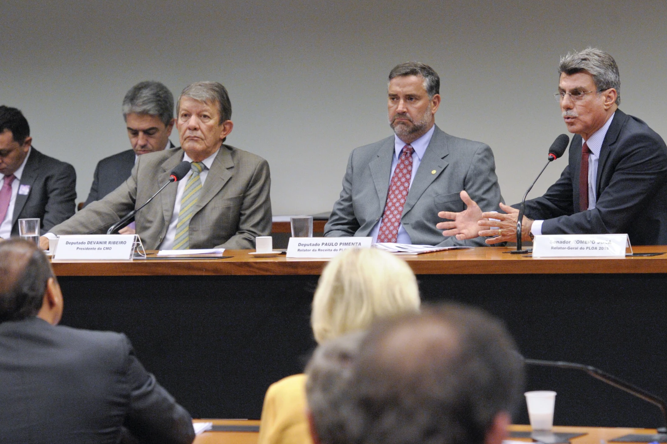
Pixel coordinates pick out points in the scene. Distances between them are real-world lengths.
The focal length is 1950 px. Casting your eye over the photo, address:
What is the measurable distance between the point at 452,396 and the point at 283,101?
925 cm

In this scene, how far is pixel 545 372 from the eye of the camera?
5809 mm

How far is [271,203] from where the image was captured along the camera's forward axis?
36.2 feet

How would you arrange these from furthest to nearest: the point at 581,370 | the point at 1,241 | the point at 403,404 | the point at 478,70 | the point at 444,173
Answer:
the point at 478,70 > the point at 444,173 > the point at 581,370 > the point at 1,241 > the point at 403,404

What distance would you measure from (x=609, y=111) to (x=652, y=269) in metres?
1.66

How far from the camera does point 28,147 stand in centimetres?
1004

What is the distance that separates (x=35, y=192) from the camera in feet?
31.9

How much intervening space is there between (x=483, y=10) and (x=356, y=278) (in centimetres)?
711

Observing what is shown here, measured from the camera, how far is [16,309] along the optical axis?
3977mm

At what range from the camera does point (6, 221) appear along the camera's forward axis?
9.87 meters

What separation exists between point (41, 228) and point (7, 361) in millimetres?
5924

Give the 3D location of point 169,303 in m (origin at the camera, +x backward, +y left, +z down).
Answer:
(-6.36, 0.54, 0.27)

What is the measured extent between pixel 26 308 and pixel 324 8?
6.92m

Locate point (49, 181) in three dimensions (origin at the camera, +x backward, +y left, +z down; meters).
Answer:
(-9.78, 1.42, -0.20)

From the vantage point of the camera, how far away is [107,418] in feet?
12.7

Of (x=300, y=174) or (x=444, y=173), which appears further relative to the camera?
(x=300, y=174)

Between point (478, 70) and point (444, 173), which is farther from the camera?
point (478, 70)

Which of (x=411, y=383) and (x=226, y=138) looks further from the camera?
(x=226, y=138)

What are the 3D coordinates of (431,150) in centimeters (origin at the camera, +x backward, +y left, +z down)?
(-780, -39, -29)

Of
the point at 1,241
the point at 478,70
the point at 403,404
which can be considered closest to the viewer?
the point at 403,404

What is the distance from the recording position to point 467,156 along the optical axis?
25.2 ft

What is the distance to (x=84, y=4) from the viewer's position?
11300 millimetres

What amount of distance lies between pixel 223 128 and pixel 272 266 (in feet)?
6.70
